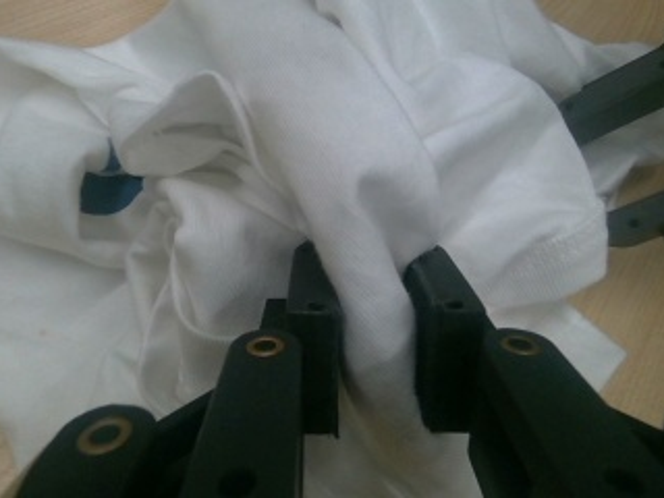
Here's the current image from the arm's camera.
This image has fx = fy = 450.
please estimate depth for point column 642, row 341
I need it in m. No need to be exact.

0.15 m

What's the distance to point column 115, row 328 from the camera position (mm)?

99 mm

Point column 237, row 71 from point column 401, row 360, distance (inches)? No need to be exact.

3 in

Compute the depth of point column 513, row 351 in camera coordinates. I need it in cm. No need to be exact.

7 cm

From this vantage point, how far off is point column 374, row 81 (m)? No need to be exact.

0.09 m

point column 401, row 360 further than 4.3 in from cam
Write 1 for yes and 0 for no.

0

